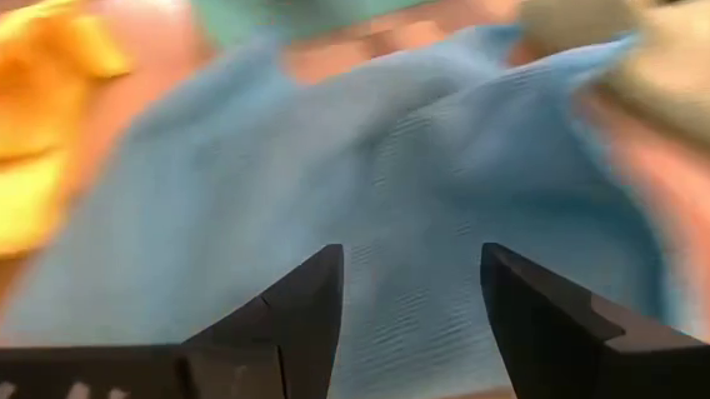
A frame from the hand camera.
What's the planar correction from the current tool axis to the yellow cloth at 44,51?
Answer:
left 19.6cm, then up 5.0cm
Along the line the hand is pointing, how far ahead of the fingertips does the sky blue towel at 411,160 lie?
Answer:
~6.9cm
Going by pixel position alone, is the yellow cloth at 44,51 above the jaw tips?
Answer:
yes
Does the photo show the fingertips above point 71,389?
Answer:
yes
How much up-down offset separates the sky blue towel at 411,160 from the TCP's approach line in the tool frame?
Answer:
up 0.8cm
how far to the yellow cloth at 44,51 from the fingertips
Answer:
~24.5cm
